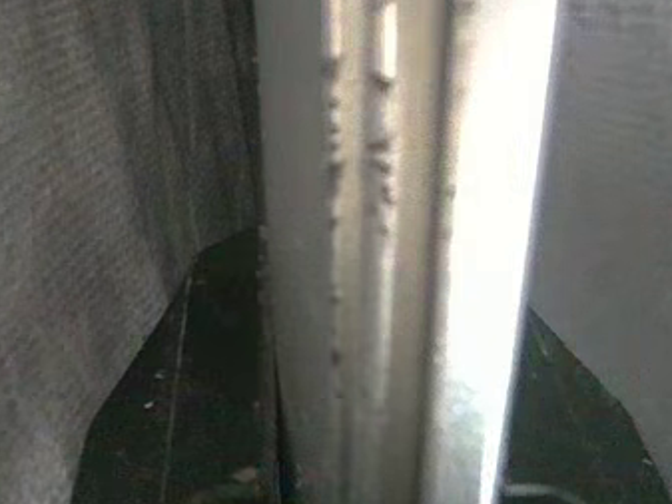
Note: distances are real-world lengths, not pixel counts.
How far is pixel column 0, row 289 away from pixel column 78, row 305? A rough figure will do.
It's about 2 cm.
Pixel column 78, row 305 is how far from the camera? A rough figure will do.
Approximately 11 cm.
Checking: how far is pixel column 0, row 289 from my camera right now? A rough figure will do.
It's roughly 9 cm from the lens.
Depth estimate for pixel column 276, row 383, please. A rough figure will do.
Its depth is about 7 cm.
